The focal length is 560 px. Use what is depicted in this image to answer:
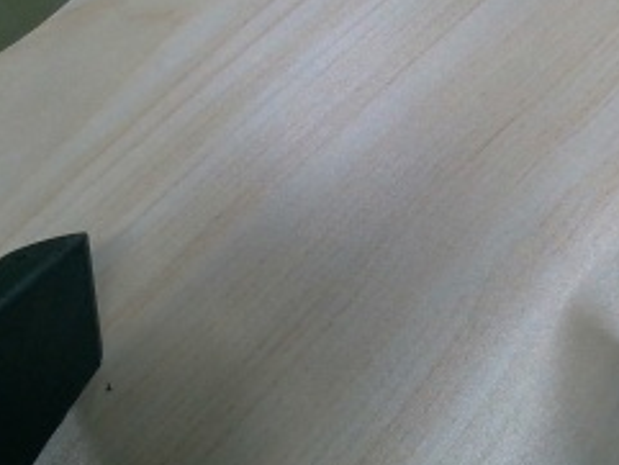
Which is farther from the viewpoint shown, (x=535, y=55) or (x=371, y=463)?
(x=535, y=55)

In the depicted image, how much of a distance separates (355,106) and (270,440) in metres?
0.069

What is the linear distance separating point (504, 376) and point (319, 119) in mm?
62

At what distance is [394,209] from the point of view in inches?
4.27

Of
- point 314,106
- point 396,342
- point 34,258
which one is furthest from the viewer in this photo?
point 314,106

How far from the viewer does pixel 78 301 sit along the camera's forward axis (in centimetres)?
7.8

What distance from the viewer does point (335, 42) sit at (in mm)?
127

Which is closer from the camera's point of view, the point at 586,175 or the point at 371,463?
the point at 371,463

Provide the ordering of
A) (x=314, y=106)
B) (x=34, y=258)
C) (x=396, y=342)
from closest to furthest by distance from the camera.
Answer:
1. (x=34, y=258)
2. (x=396, y=342)
3. (x=314, y=106)

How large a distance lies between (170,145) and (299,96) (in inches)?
1.15

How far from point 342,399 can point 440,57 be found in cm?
7.8

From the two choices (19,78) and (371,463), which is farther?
(19,78)

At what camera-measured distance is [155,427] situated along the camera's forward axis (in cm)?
9.2

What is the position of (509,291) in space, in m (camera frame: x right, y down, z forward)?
(0.037, 0.011, 0.101)

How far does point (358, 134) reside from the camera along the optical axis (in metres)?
0.116

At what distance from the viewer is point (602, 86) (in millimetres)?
121

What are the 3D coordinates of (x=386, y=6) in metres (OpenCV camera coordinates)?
(0.019, -0.054, 0.131)

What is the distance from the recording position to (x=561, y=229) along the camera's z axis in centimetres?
10.7

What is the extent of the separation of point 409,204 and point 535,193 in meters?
0.025

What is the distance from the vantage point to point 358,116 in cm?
11.8

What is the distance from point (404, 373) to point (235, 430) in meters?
0.030

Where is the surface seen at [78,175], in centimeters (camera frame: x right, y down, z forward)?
(-4.7, -1.1, 11.2)

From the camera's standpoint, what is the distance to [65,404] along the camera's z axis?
7.5cm
